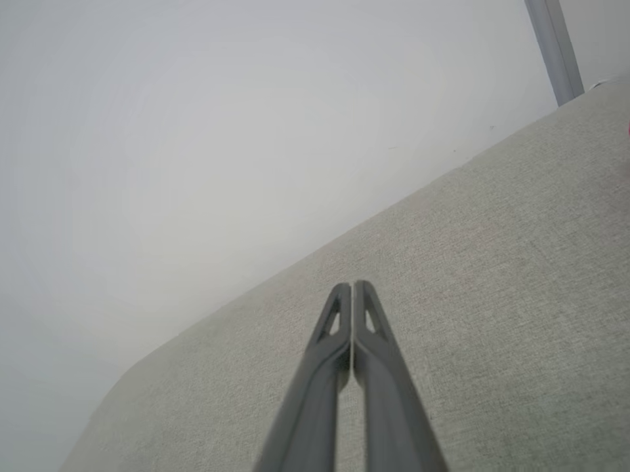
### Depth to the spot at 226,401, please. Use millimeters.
320

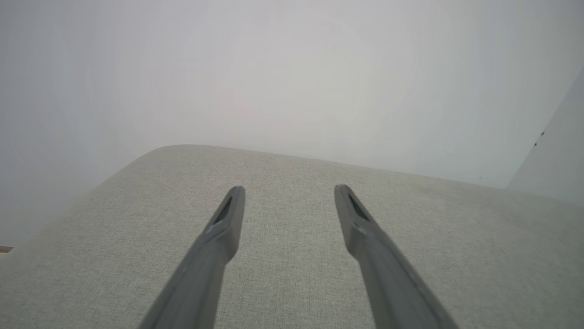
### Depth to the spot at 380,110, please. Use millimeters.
619

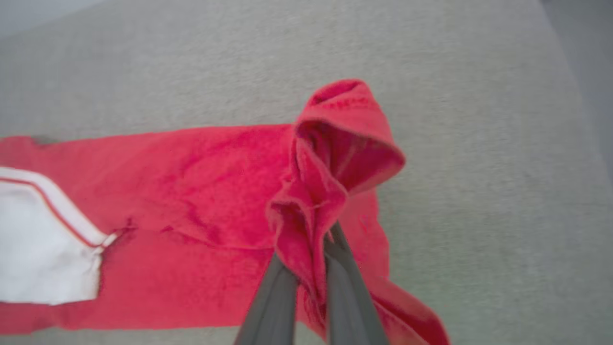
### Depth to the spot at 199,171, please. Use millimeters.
176

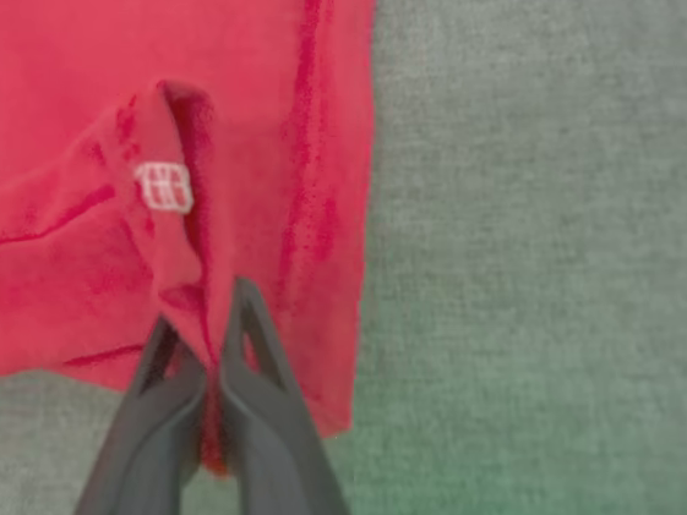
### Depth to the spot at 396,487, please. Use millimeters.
120

